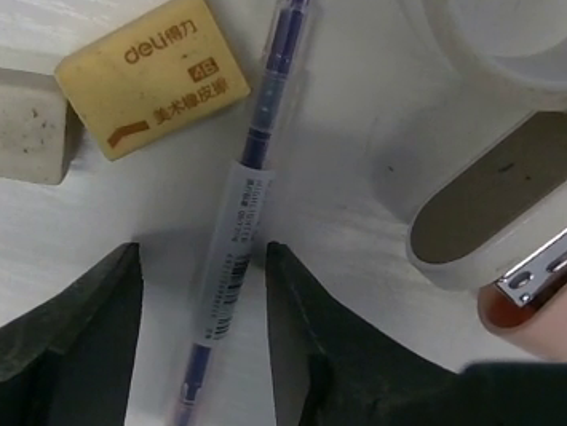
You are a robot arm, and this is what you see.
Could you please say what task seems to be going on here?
The gripper seems to be lining up to grasp the slim pen or refill between its fingers.

i need the depth for the point at pixel (265,130)
Measure in inches. Number only.
5.3

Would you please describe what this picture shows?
A dark two-fingered gripper is positioned around a slim pen or refill with a barcode label on a pale surface, with erasers, a pencil sharpener and other small items nearby.

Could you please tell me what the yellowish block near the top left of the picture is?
A Deli art eraser

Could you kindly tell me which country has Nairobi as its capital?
Kenya

Point (63,240) is it farther from camera than the yellow eraser at pixel (154,93)?
yes

